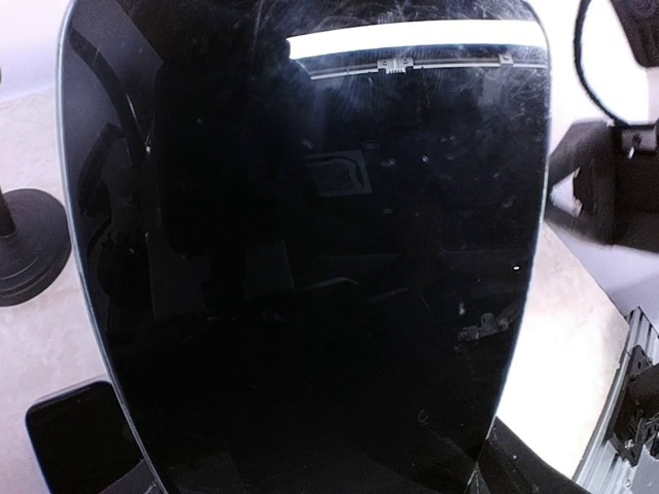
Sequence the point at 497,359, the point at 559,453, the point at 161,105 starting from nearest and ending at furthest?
the point at 161,105, the point at 497,359, the point at 559,453

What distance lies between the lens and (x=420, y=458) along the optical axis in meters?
0.07

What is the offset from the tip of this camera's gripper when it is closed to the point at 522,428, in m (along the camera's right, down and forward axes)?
(0.172, 0.112, 0.174)

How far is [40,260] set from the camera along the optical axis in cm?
21.1

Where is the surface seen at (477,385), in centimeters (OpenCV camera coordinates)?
(3.0, 2.8, 6.6)

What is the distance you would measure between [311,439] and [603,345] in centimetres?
49.1

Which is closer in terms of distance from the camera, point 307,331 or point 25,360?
point 307,331

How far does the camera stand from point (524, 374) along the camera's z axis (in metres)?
0.31

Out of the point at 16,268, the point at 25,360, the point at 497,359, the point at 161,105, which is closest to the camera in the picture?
the point at 161,105

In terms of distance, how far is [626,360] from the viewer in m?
0.37

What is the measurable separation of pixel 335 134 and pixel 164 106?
0.02m

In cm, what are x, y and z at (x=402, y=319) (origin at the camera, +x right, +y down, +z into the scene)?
(1.2, 1.2, 5.9)

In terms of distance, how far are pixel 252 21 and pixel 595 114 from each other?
62.6 centimetres

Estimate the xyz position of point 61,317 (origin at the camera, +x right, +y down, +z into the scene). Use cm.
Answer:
(-19.3, 5.0, 20.8)

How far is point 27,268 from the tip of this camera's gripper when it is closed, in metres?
0.25

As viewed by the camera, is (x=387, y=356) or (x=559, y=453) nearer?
(x=387, y=356)

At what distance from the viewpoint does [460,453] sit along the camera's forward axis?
0.232ft

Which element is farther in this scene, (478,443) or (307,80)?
(478,443)

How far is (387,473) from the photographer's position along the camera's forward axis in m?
0.07

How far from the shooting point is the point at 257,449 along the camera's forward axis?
0.06 meters

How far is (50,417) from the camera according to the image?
0.520ft

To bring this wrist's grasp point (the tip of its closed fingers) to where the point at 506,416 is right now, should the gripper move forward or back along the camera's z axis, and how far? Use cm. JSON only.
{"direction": "forward", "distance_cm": 17.8}

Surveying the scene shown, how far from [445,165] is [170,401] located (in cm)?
6.1

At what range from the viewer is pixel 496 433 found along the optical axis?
7.2cm

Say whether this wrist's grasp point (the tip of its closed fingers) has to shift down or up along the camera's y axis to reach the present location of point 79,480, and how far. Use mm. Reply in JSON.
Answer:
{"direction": "down", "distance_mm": 85}

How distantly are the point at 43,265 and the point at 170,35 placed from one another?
26.1cm
